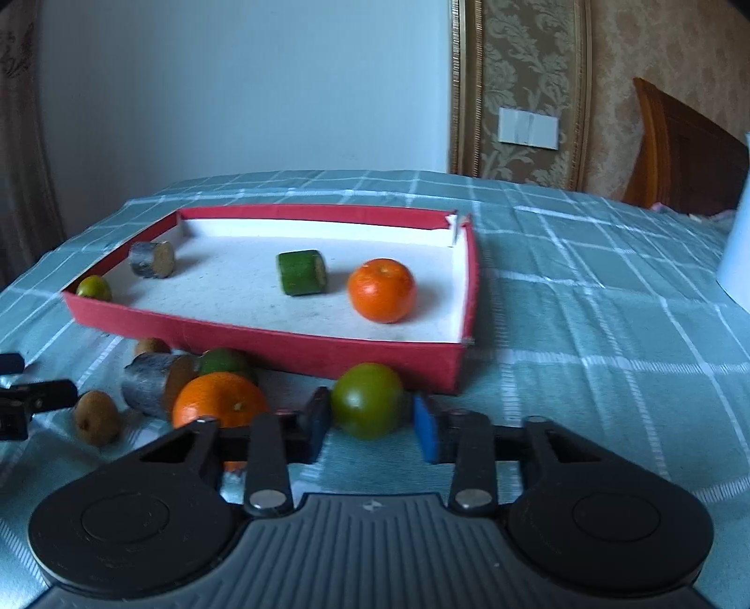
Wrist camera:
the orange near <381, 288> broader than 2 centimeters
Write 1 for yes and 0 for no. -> 1
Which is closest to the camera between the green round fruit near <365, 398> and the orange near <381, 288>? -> In the depth comparison of the green round fruit near <365, 398> and the orange near <381, 288>, the closer one is the green round fruit.
